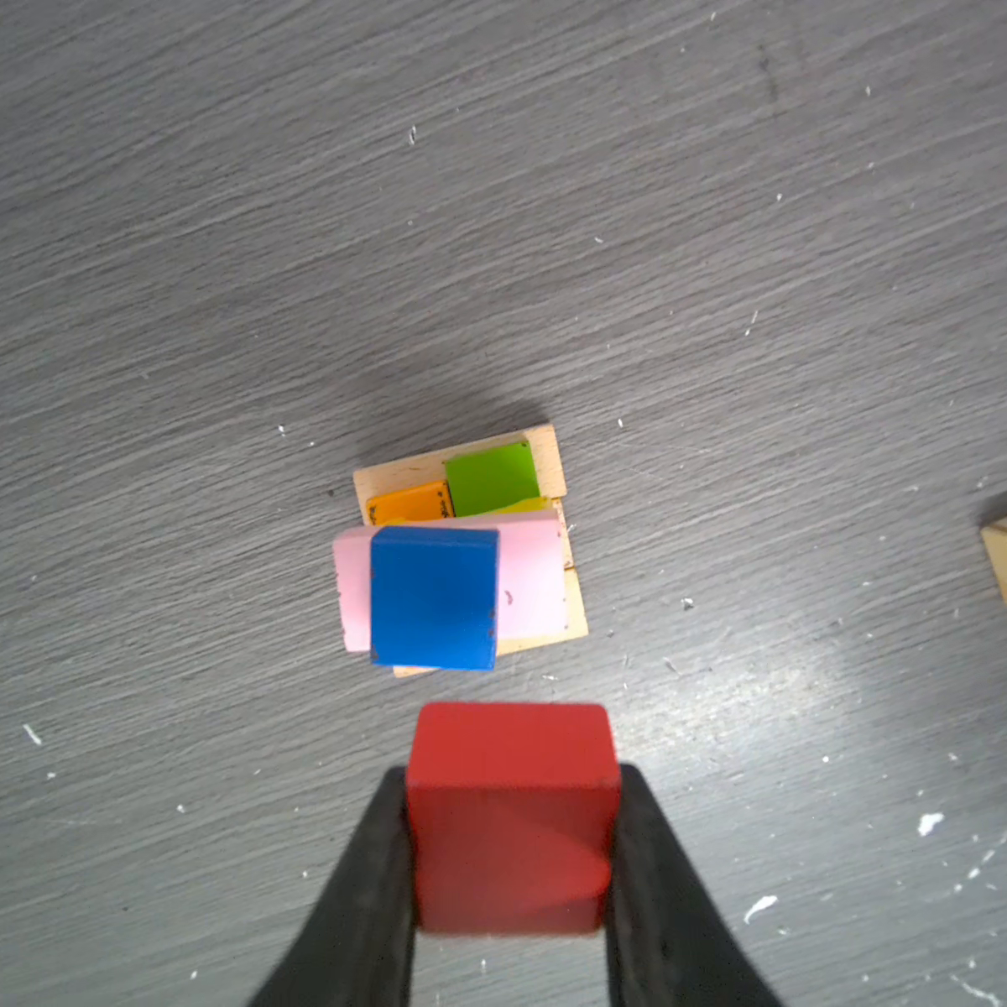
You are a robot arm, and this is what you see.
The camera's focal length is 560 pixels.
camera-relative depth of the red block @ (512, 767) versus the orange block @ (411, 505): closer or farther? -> closer
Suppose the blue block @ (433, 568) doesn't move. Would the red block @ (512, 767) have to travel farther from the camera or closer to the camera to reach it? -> farther
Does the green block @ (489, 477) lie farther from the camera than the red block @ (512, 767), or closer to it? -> farther
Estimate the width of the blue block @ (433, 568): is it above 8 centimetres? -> Nope
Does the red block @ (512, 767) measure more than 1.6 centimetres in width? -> Yep
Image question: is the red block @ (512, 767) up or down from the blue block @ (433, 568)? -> down
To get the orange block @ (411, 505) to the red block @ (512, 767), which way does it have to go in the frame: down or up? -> down
